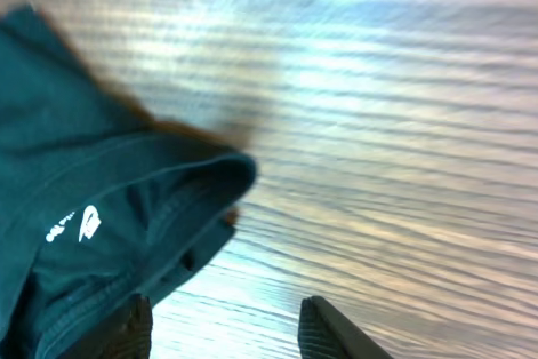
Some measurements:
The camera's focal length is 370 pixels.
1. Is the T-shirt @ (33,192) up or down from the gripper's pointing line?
It's down in the gripper's frame.
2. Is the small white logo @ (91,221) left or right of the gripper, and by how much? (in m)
I'd say 0.073 m to the left.
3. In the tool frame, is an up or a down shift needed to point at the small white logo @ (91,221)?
Go down.
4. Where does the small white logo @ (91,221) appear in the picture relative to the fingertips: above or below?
In the picture, the small white logo @ (91,221) is above the fingertips.
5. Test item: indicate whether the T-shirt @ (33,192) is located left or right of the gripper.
Left, judging by the image.
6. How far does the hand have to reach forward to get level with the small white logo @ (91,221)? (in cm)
About 10.3 cm, forward only.
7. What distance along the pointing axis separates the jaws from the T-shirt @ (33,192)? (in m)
It's 0.113 m.
